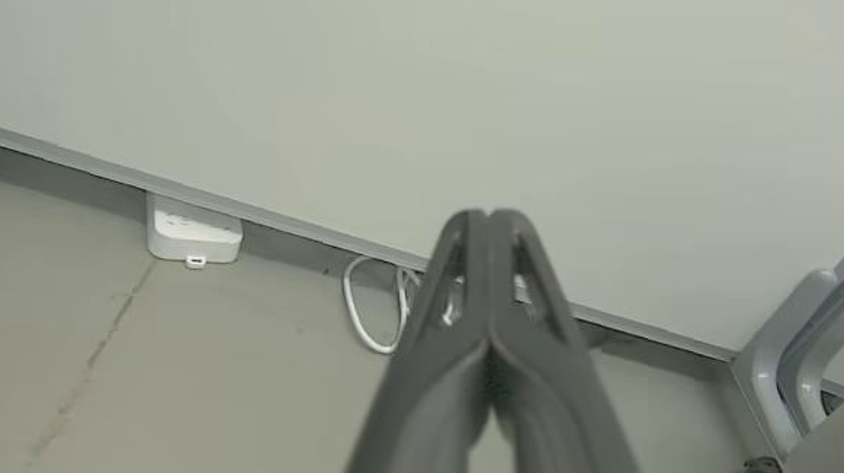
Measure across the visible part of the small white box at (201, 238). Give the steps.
True span ≈ 9.6 cm
Edge pixels: (147, 224), (238, 249)
Span in pixels = √((238 − 147)² + (249 − 224)²) = 94 px
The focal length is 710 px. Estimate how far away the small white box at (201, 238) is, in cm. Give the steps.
Depth = focal length × true span ÷ span in pixels = 710 × 9.6 ÷ 94 = 72.5 cm
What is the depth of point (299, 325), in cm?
76.5
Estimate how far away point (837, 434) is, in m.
0.68
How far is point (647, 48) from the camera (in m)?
0.69
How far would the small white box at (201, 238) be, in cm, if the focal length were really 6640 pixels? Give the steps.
Depth = focal length × true span ÷ span in pixels = 6640 × 9.6 ÷ 94 = 678.1 cm
